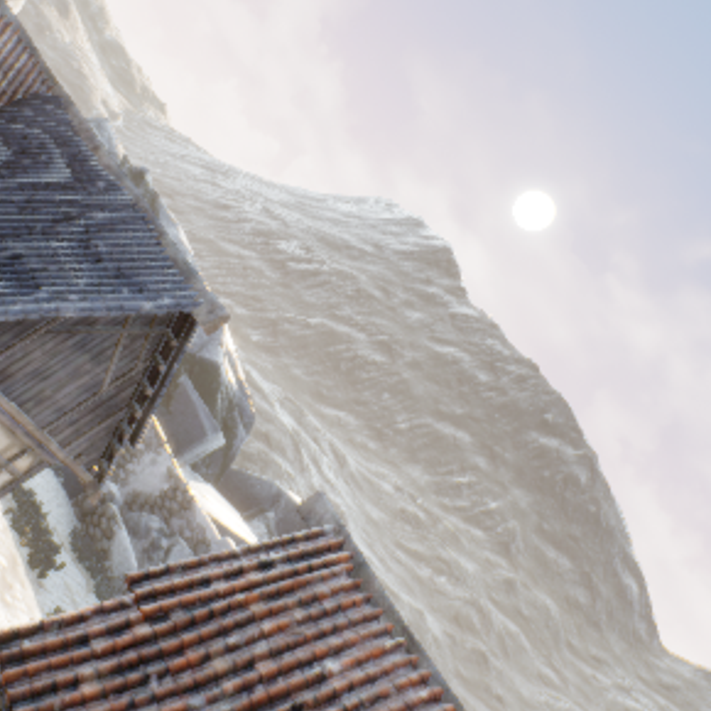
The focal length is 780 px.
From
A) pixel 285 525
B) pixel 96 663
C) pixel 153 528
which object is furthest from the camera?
pixel 285 525

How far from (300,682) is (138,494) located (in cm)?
1684

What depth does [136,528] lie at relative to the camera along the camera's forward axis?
22468 millimetres

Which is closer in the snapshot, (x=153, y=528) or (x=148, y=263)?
(x=148, y=263)

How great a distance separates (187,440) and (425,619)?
37583 millimetres

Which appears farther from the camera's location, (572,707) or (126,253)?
(572,707)

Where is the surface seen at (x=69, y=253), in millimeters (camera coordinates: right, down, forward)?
(-3934, -1448, 10493)

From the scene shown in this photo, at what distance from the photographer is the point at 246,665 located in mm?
7688

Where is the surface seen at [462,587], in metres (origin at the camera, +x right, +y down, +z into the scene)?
(9.11, 19.50, 73.56)

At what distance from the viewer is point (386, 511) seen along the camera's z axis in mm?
76822

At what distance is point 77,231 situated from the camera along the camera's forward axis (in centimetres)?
1097

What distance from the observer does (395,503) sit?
7969 centimetres

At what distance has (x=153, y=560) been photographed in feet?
70.5

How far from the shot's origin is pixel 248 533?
28.2 meters

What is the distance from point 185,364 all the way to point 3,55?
16452 millimetres

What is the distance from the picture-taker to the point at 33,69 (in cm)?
1418

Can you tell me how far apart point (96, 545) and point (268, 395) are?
37.3m

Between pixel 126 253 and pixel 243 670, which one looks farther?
pixel 126 253

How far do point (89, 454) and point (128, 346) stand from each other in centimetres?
206

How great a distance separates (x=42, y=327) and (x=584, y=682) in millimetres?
84325

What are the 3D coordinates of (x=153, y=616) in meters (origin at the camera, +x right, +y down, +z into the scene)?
(-1.88, 2.31, 7.59)

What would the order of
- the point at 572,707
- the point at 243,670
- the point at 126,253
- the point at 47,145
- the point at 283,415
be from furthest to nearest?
the point at 572,707 > the point at 283,415 > the point at 47,145 > the point at 126,253 > the point at 243,670

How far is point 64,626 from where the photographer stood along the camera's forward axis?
7229 mm
